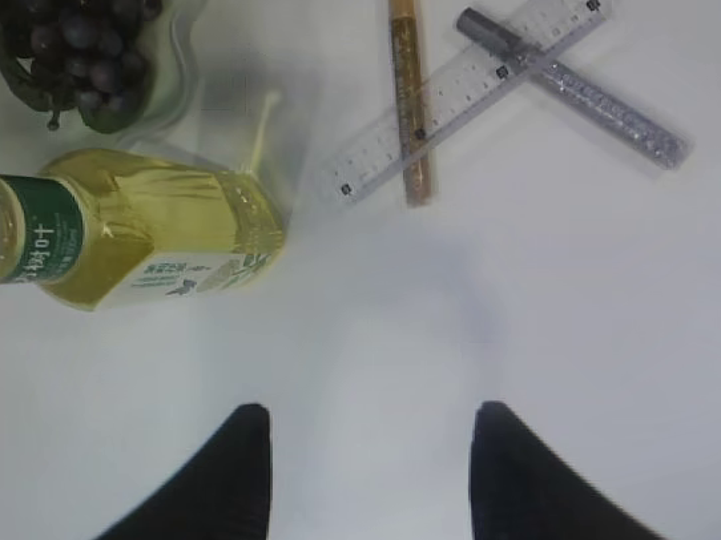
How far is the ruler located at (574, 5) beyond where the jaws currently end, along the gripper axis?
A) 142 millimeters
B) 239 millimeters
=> B)
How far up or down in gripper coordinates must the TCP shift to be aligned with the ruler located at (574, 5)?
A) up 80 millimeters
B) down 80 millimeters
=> A)
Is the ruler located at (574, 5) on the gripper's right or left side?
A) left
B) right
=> B)
